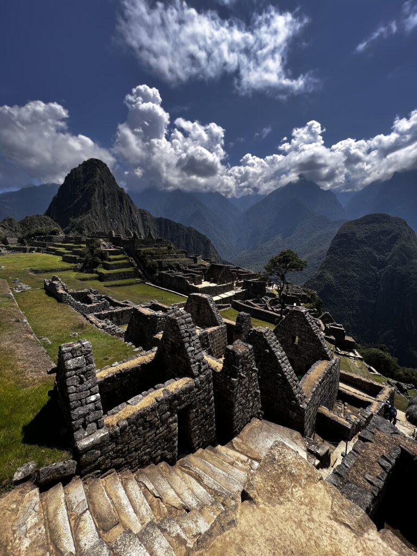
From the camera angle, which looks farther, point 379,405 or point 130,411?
point 379,405

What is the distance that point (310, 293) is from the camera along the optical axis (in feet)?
175

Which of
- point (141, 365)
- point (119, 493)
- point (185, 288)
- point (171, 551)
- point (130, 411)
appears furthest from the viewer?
point (185, 288)

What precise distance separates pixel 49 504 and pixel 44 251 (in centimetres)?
7910

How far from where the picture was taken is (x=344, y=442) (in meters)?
8.48

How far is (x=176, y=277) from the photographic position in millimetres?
46031

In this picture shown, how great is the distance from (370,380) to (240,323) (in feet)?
29.7

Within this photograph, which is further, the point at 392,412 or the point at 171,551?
the point at 392,412

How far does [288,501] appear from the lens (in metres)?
3.46

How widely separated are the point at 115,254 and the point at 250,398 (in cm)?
5745

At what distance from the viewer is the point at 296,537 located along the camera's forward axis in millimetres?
3016

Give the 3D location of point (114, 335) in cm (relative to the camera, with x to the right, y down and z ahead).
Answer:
(-598, 367, 1437)

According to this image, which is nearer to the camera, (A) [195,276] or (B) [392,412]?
(B) [392,412]

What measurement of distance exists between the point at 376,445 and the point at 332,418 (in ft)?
12.6

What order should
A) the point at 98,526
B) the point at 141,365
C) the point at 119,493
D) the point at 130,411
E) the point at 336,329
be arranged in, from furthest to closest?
the point at 336,329 > the point at 141,365 > the point at 130,411 > the point at 119,493 > the point at 98,526

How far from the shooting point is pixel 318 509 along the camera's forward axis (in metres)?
3.38

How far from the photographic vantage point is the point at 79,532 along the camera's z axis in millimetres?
3381

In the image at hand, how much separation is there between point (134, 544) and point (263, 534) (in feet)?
5.65

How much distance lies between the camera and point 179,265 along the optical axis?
5681 cm

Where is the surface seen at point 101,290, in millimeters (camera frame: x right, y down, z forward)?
(-17315, 2060, 36531)

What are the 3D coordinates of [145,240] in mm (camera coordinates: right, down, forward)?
(-18365, -10956, 65688)

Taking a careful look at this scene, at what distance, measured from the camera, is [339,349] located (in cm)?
2725

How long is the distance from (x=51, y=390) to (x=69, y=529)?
3738mm
